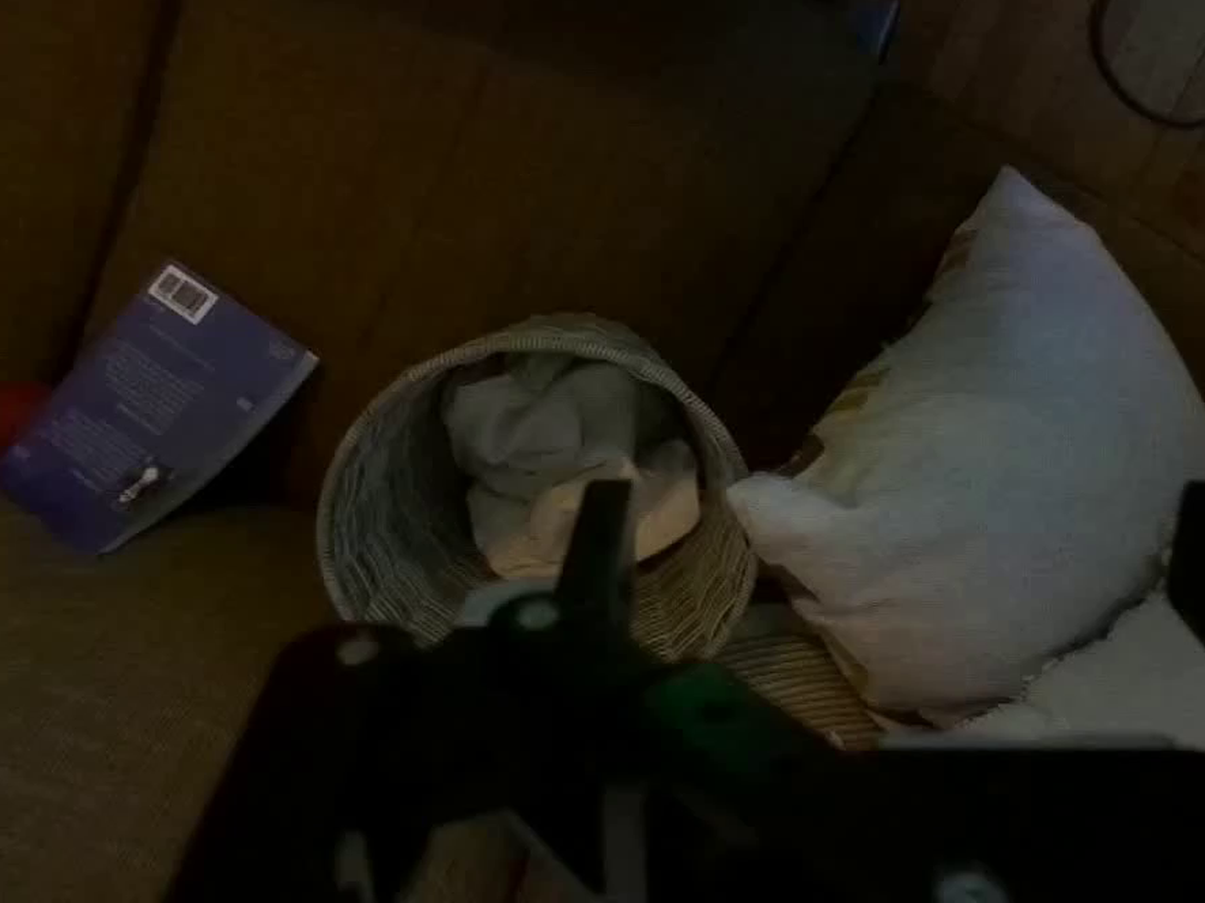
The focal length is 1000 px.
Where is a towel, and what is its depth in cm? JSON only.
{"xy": [562, 435], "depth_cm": 78.0}
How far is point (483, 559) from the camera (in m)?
0.834
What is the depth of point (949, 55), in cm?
129.2
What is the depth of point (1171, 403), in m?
0.741
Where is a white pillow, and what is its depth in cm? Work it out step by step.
Location: (1019, 453)
Endpoints: (864, 368), (1137, 600)
Apparent size = sqrt((1137 - 864)**2 + (600 - 368)**2) = 358 px
True size ~ 24.4 cm
Distance = focal length * true size / apparent size = 1000 * 24.4 / 358 = 68.2 cm
